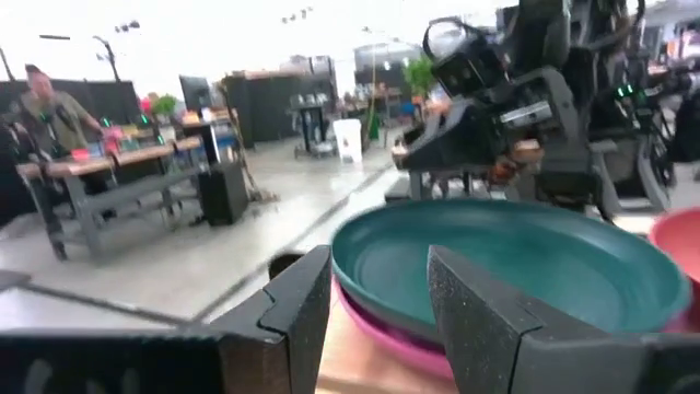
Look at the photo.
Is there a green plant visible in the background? Yes, a green plant is visible in the background.
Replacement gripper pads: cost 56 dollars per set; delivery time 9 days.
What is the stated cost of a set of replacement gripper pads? 56 dollars per set
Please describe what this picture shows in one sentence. The picture shows a dark gripper in front of a teal dish stacked on a pink one, with robotic equipment, workbenches and a person in a large, bright workspace behind.
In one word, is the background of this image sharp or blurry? Blurry
I want to know how far the spot at (141, 61) is from the camera. [metres] Tell me briefly. The camera is 4.65 meters from the spot at (141, 61).
What is the distance between the magenta pink plate at pixel (416, 357) and the spot at (325, 107), measured point to point? [metres] Tell me briefly. approx 5.63 meters
